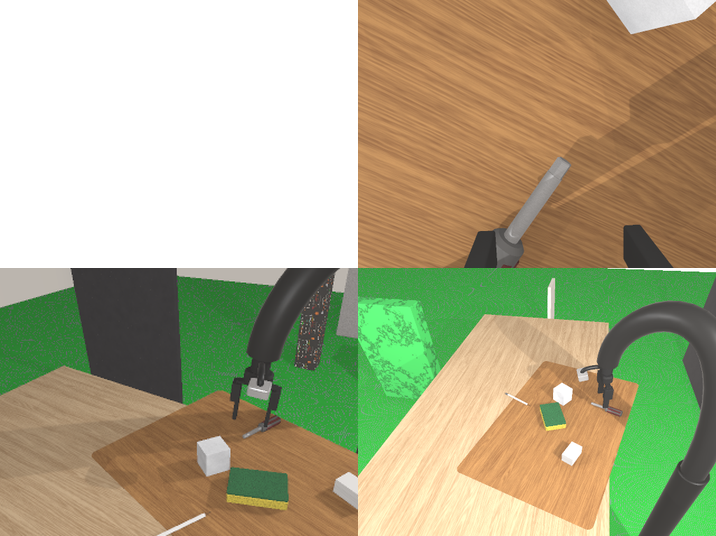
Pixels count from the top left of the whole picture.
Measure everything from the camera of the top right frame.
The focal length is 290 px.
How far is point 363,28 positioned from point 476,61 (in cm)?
5.8

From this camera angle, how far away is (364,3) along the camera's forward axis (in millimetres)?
142

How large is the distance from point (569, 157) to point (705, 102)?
3.58 inches

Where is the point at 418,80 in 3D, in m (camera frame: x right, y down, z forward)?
(-0.064, -0.029, 0.153)

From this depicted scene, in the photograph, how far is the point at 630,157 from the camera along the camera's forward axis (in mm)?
179

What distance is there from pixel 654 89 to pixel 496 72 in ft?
0.308

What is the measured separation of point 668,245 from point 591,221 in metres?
0.060

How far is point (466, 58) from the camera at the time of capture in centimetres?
15.4

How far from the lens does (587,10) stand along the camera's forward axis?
15.5cm

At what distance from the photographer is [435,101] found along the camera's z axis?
15.7 cm

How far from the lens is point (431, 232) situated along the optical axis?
175 mm

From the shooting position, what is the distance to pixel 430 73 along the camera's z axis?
153 millimetres

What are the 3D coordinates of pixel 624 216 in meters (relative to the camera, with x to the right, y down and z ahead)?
(0.058, 0.054, 0.188)

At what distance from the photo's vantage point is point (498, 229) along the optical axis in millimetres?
169

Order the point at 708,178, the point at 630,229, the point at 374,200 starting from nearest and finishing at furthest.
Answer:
the point at 630,229 < the point at 374,200 < the point at 708,178

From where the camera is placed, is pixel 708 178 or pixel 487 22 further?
pixel 708 178

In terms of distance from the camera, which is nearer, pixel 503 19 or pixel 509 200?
pixel 503 19
